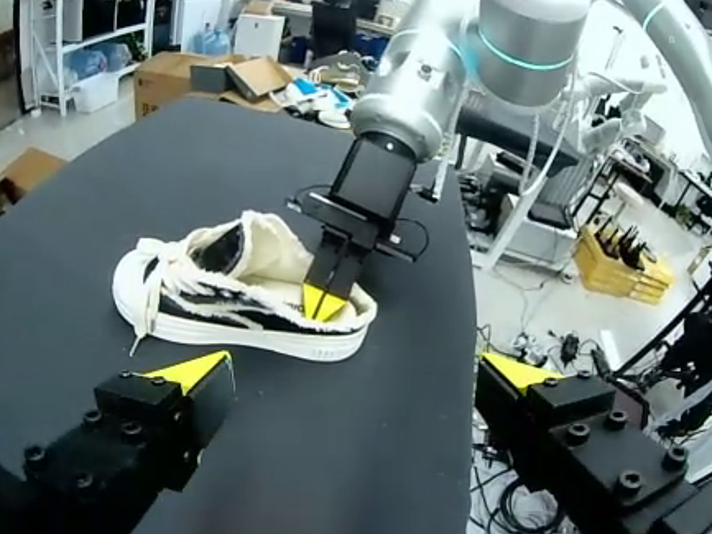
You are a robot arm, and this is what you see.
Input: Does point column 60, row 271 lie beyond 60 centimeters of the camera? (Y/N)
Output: N
